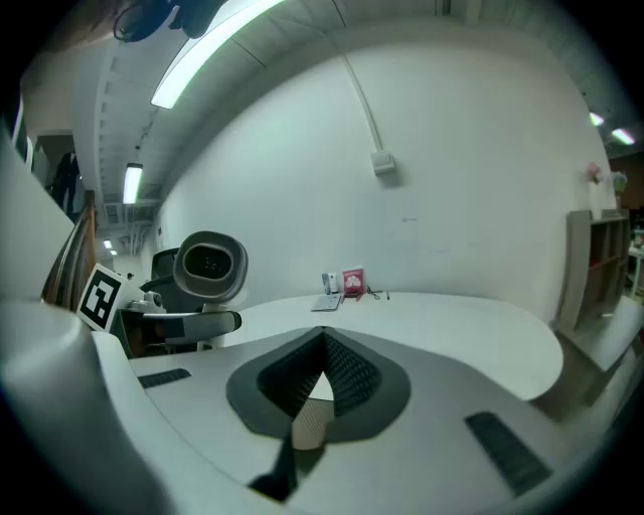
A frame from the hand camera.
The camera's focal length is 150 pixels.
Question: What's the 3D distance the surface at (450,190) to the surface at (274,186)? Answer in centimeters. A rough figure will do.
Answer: 89cm

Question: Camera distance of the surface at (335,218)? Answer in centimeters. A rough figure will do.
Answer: 72cm

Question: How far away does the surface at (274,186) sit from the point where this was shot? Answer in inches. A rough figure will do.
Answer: 32in

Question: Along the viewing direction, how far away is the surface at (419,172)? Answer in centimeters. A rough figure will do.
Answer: 54cm

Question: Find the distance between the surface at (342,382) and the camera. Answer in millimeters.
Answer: 76mm

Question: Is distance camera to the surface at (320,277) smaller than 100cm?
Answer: Yes

